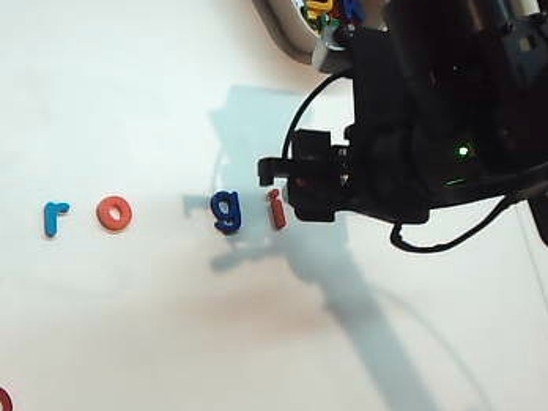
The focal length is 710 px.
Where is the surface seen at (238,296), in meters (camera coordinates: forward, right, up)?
(0.531, -0.027, -0.068)

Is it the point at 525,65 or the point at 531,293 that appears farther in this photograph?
the point at 531,293

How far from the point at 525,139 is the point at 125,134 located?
30.4cm

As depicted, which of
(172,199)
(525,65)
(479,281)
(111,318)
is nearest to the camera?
(525,65)

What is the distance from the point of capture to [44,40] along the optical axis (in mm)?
524

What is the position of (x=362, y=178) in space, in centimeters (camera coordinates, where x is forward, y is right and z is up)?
(43.6, 5.4, 1.6)

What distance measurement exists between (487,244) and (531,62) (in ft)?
1.209

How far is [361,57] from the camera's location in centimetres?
46.0

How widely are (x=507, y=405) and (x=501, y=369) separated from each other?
3.1 centimetres

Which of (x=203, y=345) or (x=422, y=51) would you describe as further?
(x=203, y=345)

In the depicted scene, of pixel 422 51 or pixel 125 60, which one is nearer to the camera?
pixel 422 51

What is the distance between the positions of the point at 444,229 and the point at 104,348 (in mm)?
341

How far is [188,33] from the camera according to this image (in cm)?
59.2

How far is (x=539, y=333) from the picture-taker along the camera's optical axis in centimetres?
67.9

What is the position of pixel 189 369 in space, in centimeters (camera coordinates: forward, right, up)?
(49.2, -5.9, -11.4)

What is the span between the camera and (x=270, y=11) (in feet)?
2.124

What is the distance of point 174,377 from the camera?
48.4 centimetres

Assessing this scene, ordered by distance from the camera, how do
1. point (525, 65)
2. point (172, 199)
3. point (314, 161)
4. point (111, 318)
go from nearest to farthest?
point (525, 65) → point (314, 161) → point (111, 318) → point (172, 199)

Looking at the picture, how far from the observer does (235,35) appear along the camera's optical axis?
0.618m

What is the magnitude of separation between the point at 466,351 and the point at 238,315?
0.222m

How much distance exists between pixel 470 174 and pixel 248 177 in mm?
244

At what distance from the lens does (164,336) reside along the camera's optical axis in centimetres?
49.1

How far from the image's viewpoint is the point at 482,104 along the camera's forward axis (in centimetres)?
35.0
